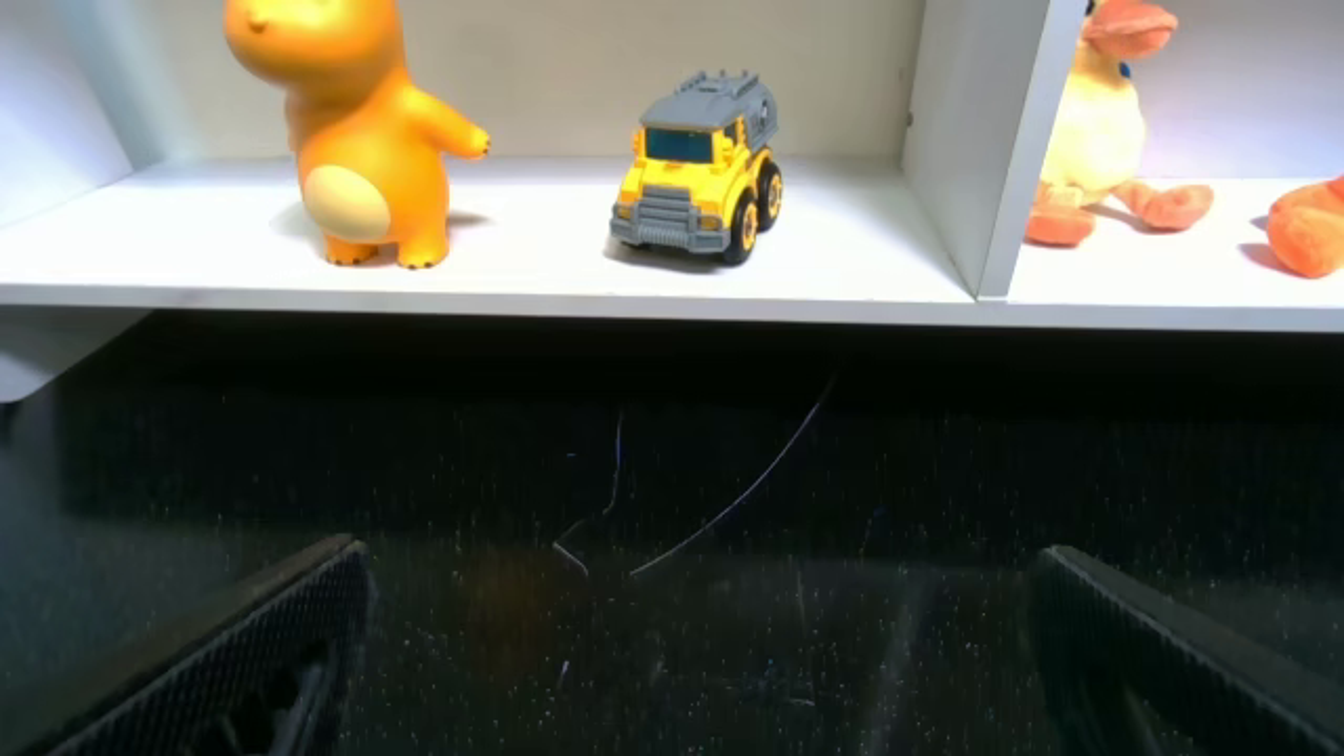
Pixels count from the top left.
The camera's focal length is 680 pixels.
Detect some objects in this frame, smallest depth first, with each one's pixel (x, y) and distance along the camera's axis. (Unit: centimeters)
1. orange dinosaur figurine: [1307, 225], 27.8 cm
2. yellow toy truck: [704, 177], 29.1 cm
3. orange dinosaur figurine: [368, 143], 29.5 cm
4. plush duck toy: [1099, 137], 31.8 cm

